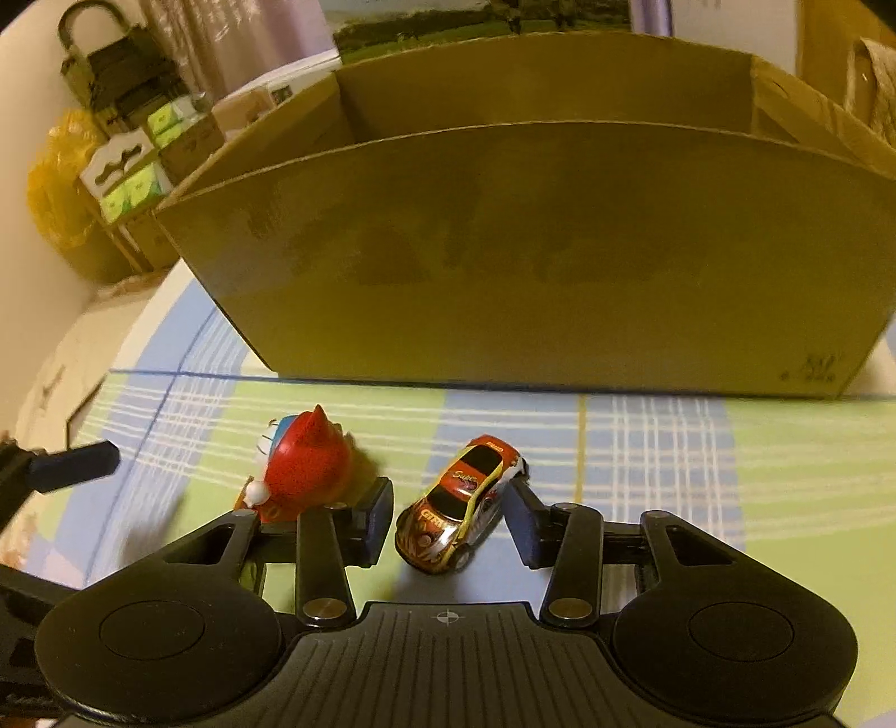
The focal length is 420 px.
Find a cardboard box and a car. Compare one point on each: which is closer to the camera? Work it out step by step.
Cardboard box: at (580, 210), depth ≈ 11.6 cm
Car: at (440, 529), depth ≈ 15.3 cm
Compare the depths: 11.6 < 15.3
Closer to the camera: cardboard box
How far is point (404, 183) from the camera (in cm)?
12.0
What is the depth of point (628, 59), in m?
0.207
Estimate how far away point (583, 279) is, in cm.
13.9
